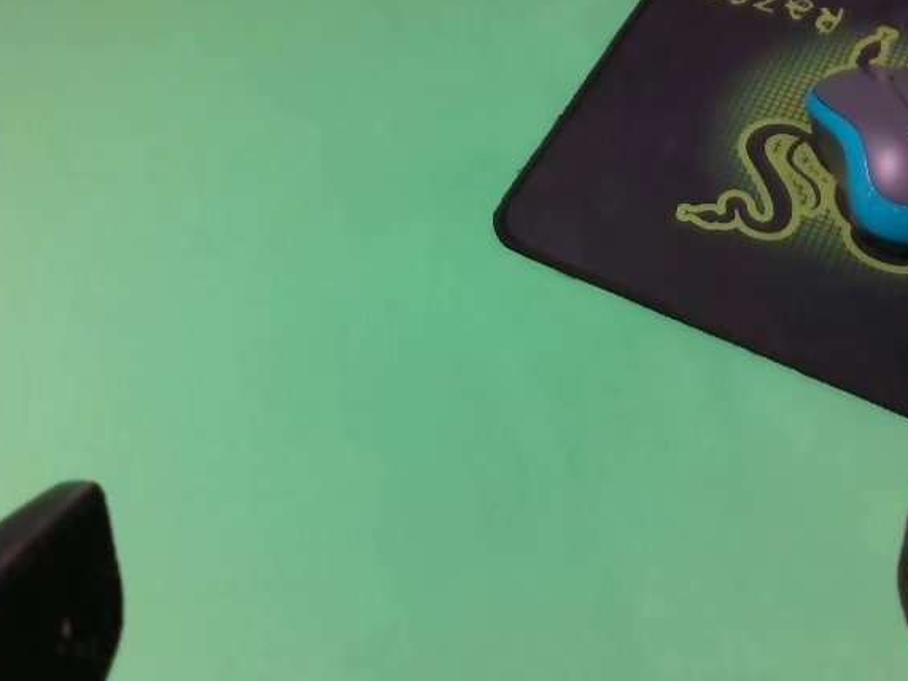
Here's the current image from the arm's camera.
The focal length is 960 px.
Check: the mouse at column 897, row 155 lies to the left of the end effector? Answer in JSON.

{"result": false}

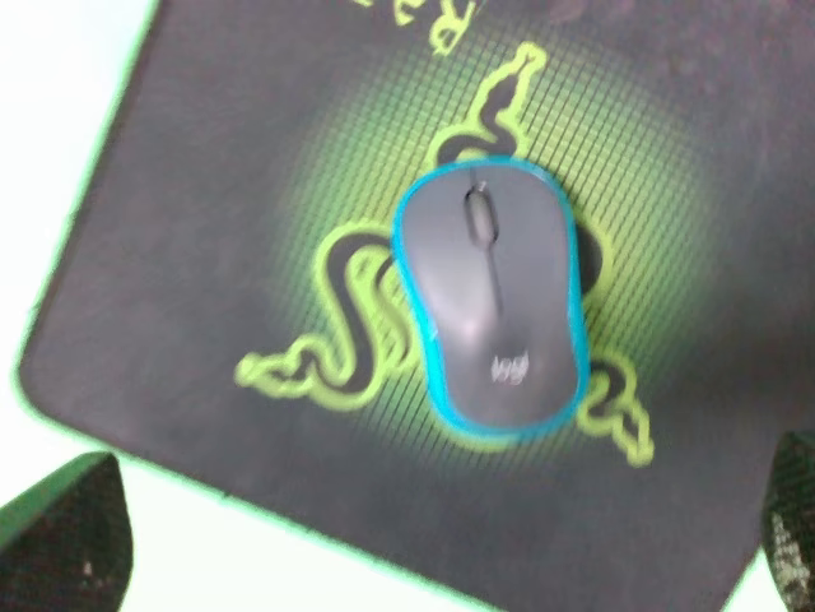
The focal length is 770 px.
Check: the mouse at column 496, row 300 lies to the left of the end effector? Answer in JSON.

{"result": false}

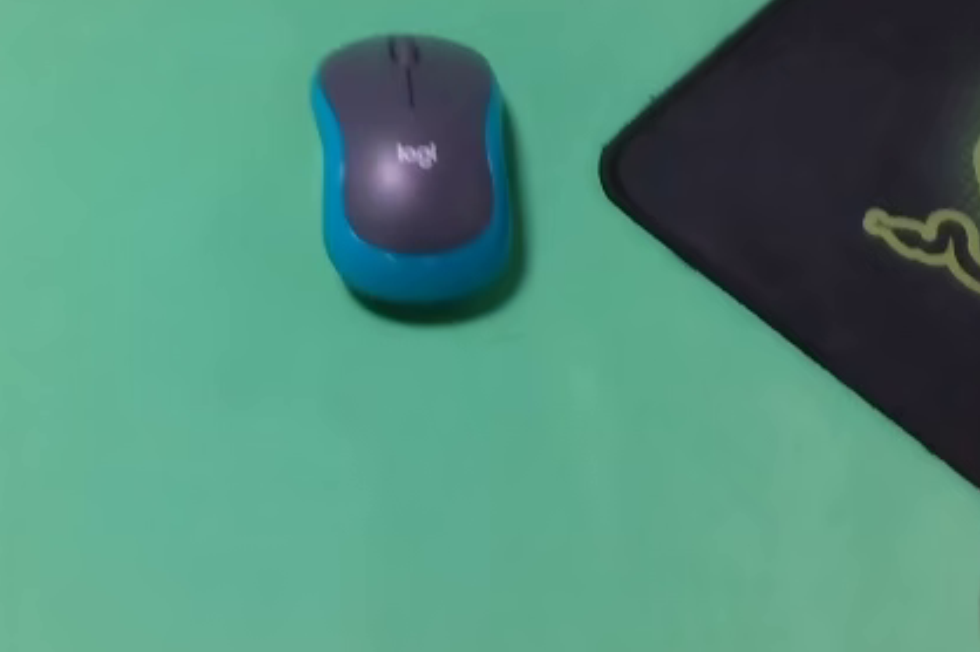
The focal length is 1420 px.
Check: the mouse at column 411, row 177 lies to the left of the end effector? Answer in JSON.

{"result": false}

